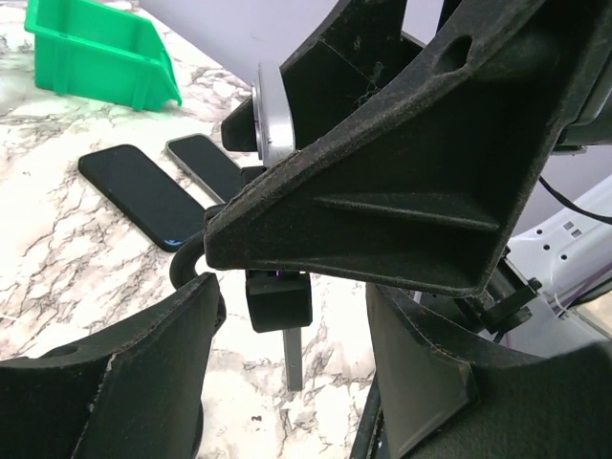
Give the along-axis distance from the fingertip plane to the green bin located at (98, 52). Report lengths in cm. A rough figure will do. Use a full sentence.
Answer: Projected onto the approach axis, the distance from the fingertips to the green bin located at (98, 52) comes to 37 cm.
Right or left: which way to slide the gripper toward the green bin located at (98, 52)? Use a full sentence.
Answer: With the gripper as reference, the green bin located at (98, 52) sits to the left.
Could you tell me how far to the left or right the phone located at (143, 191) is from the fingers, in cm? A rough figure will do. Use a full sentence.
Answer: Measured left/right from the fingertips, the phone located at (143, 191) sits 18 cm left.
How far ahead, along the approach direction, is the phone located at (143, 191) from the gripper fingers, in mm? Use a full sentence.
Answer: Ignoring sideways offset, the phone located at (143, 191) is ahead of the fingertips along the gripper's pointing direction by 223 mm.
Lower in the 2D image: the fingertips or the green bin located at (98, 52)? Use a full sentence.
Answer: The fingertips are lower in the 2D image.
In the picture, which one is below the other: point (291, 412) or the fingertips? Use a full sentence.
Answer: In the picture, point (291, 412) is below the fingertips.
